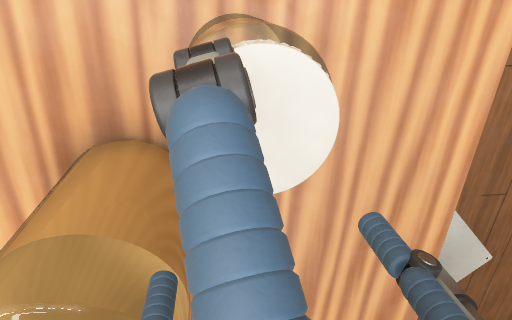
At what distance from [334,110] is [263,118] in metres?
0.042

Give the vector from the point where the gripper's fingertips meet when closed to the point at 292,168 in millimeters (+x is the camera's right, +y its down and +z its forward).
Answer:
(25, -16, 28)

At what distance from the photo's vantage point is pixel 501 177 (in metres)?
1.507

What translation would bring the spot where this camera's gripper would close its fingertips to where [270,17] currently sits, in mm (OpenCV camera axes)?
(17, -174, 175)

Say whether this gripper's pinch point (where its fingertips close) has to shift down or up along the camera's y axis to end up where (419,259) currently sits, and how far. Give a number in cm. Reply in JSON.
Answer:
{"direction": "down", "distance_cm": 2.5}

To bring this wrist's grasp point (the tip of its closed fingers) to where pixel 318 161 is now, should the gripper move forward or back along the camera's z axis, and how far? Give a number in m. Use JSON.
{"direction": "forward", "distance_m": 0.029}

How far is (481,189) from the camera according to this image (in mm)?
1523

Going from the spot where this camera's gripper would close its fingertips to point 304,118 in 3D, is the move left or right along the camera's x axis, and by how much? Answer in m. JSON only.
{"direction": "right", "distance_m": 0.030}

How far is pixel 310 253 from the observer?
504mm

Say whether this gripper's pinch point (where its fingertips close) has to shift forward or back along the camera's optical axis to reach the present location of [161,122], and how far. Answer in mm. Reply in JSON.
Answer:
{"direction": "back", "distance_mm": 116}

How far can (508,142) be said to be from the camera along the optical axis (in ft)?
4.678

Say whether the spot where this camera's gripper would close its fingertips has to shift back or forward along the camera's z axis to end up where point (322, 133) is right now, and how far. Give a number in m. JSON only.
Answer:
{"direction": "forward", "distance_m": 0.021}

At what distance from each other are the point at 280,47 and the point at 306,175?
0.080 metres

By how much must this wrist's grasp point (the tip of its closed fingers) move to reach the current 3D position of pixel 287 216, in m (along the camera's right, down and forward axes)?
(0.047, 0.059, 0.293)

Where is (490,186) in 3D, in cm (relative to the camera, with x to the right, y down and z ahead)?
(109.5, 12.4, 152.2)

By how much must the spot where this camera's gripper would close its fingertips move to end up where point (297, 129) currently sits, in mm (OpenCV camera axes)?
(26, -40, 17)

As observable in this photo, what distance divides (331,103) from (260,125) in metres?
0.043

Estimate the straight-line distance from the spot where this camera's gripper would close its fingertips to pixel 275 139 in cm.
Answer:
4.1

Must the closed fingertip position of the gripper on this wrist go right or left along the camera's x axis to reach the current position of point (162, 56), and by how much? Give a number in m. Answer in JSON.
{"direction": "left", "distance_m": 0.099}

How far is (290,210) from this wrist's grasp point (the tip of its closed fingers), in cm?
29.8
